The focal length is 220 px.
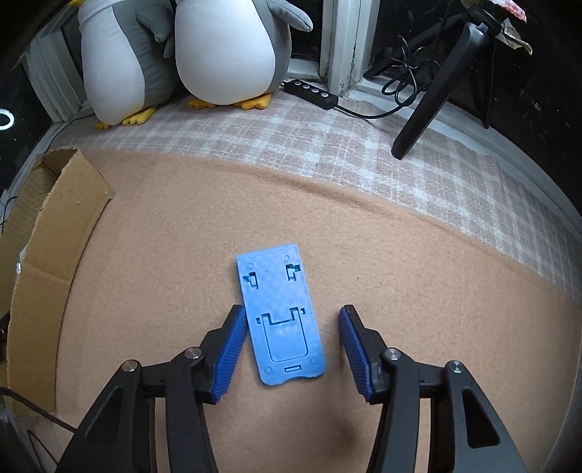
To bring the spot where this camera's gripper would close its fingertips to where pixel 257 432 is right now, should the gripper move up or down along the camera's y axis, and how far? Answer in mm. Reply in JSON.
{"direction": "down", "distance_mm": 67}

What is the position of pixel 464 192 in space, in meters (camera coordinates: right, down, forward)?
(0.165, -0.057, 0.163)

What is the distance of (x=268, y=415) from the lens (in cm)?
10.2

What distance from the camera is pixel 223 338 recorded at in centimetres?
8.8

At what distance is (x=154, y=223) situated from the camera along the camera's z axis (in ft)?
0.49

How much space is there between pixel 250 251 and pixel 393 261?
90 millimetres

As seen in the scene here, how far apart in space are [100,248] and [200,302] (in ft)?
0.38

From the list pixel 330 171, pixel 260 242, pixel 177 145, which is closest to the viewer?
pixel 260 242

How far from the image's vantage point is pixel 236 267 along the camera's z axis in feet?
0.45

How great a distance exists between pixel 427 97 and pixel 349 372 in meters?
0.21

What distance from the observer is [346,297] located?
128 mm

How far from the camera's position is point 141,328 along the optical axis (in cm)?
12.0

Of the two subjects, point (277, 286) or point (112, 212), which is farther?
point (112, 212)

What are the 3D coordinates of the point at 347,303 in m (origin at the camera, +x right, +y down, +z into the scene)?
(0.032, 0.030, 0.127)

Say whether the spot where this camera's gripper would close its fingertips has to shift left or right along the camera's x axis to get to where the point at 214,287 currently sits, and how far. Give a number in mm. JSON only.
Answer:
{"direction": "left", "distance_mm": 49}

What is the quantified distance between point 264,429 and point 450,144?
31.6 cm

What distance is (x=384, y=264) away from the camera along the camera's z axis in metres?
0.14

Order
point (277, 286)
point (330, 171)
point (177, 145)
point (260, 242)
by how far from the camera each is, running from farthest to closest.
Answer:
point (177, 145) → point (330, 171) → point (260, 242) → point (277, 286)

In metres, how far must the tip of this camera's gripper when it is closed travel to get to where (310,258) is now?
0.04

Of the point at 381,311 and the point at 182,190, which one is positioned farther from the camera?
the point at 182,190

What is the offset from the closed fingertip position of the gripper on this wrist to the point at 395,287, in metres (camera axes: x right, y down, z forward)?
(0.064, -0.014, 0.000)

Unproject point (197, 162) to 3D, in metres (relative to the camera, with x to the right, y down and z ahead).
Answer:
(-0.082, -0.078, 0.171)

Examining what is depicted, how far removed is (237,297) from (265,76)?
0.20 m

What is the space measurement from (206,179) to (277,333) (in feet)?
0.42

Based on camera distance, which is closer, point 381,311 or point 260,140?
point 381,311

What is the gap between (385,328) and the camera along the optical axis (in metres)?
0.12

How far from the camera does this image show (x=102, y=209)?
153mm
